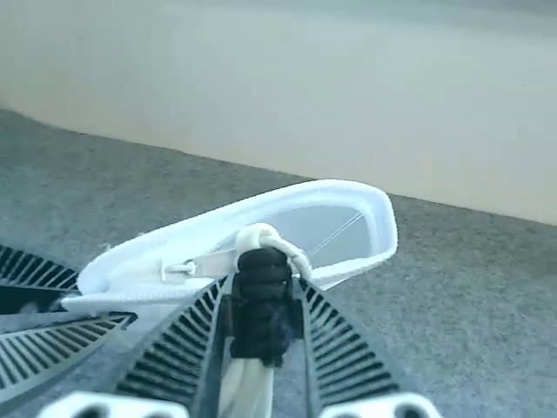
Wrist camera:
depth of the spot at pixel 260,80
49.5 cm
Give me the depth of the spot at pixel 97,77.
54.8 cm
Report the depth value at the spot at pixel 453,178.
51.0 cm
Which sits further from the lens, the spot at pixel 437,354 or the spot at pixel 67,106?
the spot at pixel 67,106
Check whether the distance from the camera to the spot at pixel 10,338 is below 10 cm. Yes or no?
no
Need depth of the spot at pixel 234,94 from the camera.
51.2 cm
